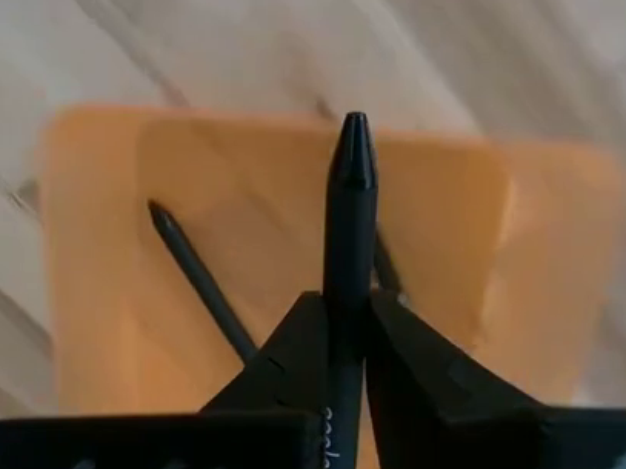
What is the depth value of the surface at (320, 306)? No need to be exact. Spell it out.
Ninety-six millimetres.

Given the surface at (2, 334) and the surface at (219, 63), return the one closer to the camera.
The surface at (219, 63).

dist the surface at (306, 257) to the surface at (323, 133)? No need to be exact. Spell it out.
Fifty-nine millimetres.

